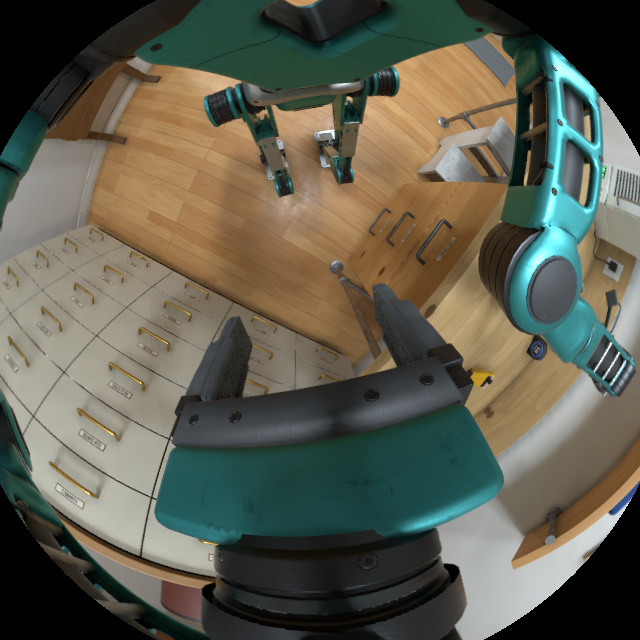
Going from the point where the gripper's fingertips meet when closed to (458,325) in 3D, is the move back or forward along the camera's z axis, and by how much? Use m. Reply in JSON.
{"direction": "forward", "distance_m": 0.243}

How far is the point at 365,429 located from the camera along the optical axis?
0.166ft

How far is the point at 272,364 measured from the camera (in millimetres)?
971

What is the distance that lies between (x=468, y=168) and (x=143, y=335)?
1.631m

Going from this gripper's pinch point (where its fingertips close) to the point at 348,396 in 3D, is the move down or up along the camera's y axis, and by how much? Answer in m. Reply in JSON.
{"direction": "down", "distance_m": 0.025}

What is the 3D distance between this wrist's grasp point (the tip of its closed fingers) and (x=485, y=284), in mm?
162

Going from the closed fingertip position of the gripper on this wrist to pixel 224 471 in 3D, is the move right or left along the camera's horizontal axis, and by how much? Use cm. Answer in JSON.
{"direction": "left", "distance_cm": 1.7}

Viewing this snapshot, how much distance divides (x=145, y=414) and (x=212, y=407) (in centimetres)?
65.3

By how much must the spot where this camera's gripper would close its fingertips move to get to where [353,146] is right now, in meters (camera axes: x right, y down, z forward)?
(0.097, -0.459, 0.289)

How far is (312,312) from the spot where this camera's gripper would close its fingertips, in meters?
1.210

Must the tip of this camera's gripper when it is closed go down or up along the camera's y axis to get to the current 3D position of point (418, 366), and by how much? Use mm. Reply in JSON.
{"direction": "down", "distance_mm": 17}

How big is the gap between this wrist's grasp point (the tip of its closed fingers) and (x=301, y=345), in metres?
1.097

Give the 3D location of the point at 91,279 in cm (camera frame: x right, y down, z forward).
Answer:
(-104.0, -18.4, 57.7)

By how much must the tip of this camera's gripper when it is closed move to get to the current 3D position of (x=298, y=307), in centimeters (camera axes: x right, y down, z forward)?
(-12.5, -7.5, 118.2)

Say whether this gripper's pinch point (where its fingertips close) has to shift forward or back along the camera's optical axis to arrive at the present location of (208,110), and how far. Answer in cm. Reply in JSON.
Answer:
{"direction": "forward", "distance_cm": 7.8}

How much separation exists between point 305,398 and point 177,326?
36.74 inches

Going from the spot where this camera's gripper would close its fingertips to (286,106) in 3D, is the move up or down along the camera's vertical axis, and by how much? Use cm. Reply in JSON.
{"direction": "up", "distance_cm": 39.7}

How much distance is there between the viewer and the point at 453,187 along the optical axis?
546 mm

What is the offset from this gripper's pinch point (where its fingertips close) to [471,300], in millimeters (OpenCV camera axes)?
(318, -38, 213)

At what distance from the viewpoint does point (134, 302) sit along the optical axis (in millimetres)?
696
